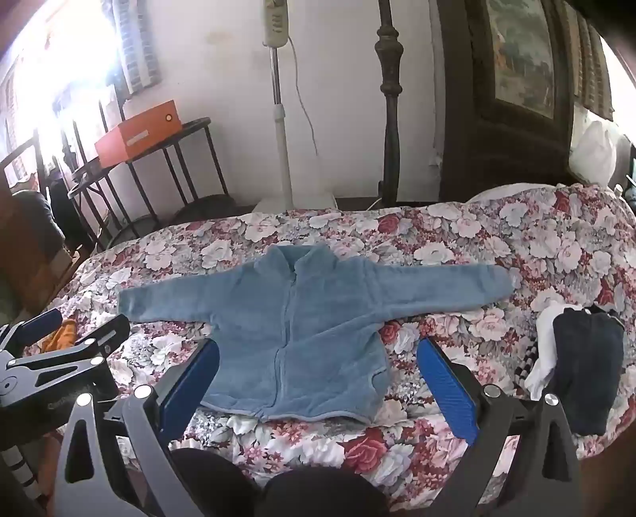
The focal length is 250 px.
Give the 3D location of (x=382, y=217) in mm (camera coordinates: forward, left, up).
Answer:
(618, -166, 139)

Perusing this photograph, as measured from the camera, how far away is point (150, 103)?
71.1 centimetres

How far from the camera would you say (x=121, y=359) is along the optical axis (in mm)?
395

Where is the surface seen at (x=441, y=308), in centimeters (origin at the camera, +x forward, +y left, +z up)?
(44.3, -24.2, -7.5)

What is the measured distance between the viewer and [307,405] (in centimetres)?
31.4

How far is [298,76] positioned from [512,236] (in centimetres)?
92.3

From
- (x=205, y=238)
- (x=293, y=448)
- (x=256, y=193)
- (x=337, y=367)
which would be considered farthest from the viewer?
(x=256, y=193)

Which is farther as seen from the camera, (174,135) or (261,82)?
(261,82)

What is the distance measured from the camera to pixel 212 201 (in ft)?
3.406

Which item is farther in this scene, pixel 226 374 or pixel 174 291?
pixel 174 291

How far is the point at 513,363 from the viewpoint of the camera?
33.3 cm

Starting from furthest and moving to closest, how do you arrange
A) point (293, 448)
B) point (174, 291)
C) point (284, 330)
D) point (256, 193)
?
point (256, 193) > point (174, 291) > point (284, 330) > point (293, 448)

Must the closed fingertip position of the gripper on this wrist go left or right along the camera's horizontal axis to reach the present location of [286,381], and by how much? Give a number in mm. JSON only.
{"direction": "left", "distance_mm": 55}

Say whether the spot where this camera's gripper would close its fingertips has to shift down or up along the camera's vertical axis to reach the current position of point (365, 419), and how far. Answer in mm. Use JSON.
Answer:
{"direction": "down", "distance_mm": 157}

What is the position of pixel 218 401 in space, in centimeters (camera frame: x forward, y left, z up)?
(32.0, 15.9, -20.4)

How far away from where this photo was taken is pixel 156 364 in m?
0.408

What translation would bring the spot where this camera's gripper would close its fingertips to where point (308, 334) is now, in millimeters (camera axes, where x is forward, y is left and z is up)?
(309, 22, -81)

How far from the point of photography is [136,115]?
1.442 feet

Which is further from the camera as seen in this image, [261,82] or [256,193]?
[256,193]

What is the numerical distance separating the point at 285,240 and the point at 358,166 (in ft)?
1.864

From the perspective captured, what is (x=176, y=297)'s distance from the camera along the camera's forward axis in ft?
1.704

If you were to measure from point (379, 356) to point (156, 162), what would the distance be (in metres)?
1.201

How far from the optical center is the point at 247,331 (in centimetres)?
46.2

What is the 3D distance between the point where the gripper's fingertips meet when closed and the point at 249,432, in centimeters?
26.2

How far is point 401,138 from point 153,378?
45.19 inches

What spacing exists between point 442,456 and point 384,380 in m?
0.156

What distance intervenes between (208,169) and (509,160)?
1248mm
